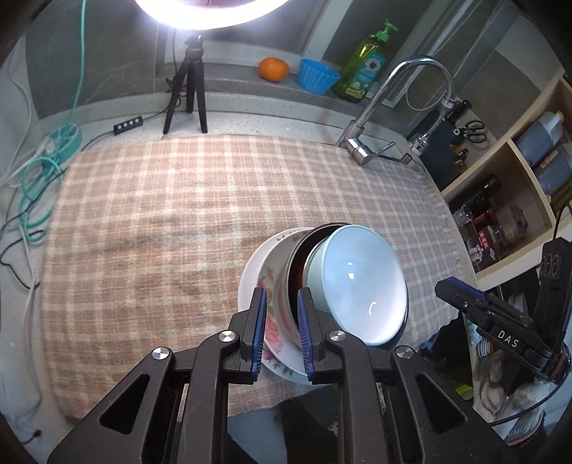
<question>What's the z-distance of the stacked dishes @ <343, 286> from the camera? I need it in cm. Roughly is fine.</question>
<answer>17 cm</answer>
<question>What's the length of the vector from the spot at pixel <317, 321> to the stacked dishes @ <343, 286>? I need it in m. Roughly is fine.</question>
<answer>0.09 m</answer>
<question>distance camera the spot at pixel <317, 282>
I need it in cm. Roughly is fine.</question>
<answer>16 cm</answer>
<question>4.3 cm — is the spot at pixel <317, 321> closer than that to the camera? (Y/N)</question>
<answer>N</answer>
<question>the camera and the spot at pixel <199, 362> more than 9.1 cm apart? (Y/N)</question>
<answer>N</answer>
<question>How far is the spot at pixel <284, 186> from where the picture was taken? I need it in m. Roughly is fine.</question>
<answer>0.35 m</answer>
